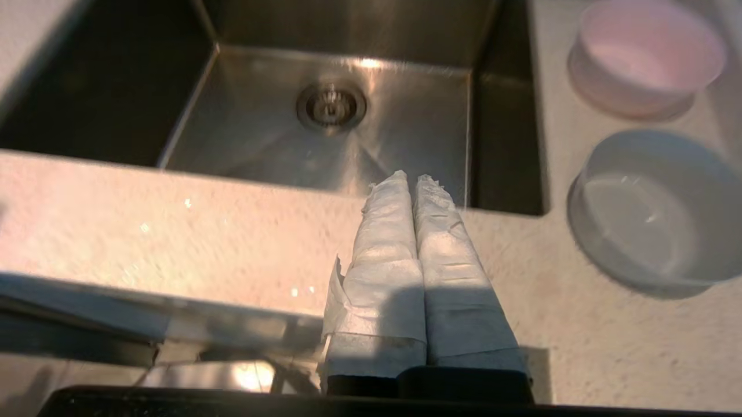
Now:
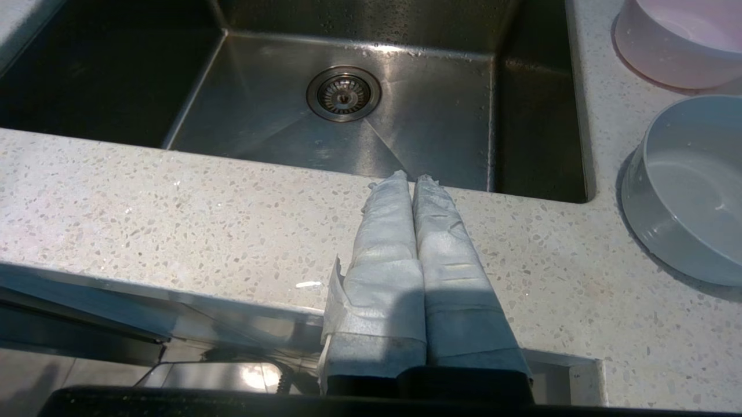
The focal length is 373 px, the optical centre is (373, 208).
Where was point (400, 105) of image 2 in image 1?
[385, 117]
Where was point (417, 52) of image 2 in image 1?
[400, 67]
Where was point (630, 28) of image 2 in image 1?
[580, 62]
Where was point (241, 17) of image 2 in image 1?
[232, 32]
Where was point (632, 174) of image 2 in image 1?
[577, 192]
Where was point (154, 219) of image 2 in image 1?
[168, 235]
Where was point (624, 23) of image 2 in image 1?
[576, 56]
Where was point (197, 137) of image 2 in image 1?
[193, 149]
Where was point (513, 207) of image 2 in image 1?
[479, 220]
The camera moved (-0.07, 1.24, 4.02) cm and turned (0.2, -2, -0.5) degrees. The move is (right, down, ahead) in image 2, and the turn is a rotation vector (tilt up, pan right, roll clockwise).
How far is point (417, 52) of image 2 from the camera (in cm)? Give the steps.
In image 1: (400, 67)
Lens distortion: small
Corrected for the turn = (400, 67) rotated by (-0.2, 2, 0.5) degrees = (414, 68)
Shift in y = 68 − 52 = 16 px
Pixels from centre = 68 − 208 = -140 px
Depth = (focal length × move down − pixels from centre × move ahead) ÷ shift = (373 × 1.24 − (-140) × 4.02) ÷ 16 = (462.52 − (-562.8)) ÷ 16 = 1025.32 ÷ 16 = 64.1 cm
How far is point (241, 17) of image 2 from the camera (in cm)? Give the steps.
In image 1: (232, 32)
Lens distortion: small
Corrected for the turn = (232, 32) rotated by (-0.2, 2, 0.5) degrees = (248, 35)
Shift in y = 35 − 17 = 18 px
Pixels from centre = 35 − 208 = -173 px
Depth = (focal length × move down − pixels from centre × move ahead) ÷ shift = (373 × 1.24 − (-173) × 4.02) ÷ 18 = (462.52 − (-695.46)) ÷ 18 = 1157.98 ÷ 18 = 64.3 cm
